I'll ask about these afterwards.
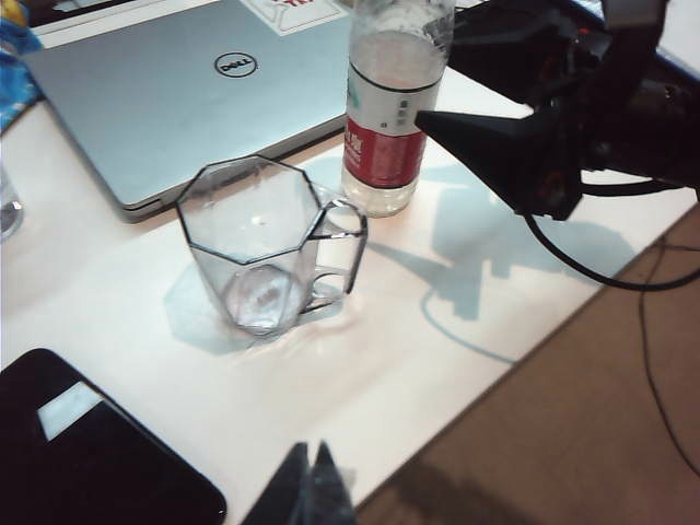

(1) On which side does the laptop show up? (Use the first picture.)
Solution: Left
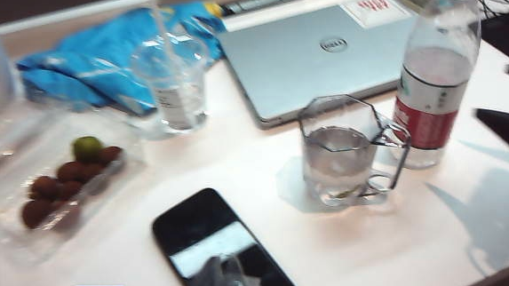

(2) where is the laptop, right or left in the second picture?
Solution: Right
